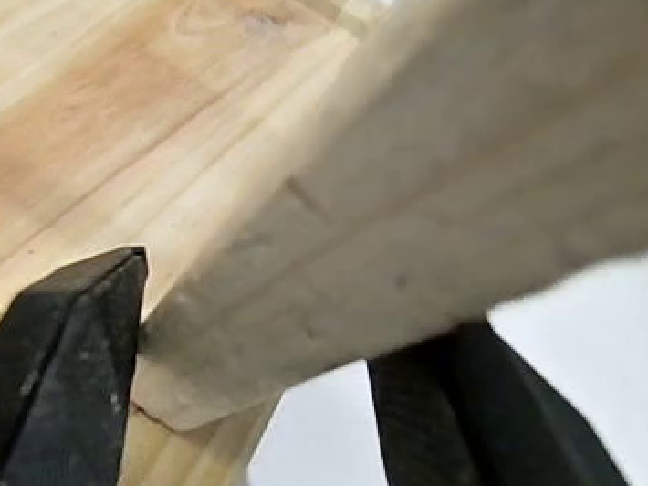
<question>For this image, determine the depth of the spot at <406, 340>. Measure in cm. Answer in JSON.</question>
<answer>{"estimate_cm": 6.3}</answer>
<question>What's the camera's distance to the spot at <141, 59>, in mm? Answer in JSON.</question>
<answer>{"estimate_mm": 190}</answer>
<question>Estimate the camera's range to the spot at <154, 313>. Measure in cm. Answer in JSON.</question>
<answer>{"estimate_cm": 8.8}</answer>
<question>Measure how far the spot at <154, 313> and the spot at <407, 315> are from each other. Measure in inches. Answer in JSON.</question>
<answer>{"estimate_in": 1.8}</answer>
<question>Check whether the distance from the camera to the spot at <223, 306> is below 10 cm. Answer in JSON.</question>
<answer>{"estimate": true}</answer>
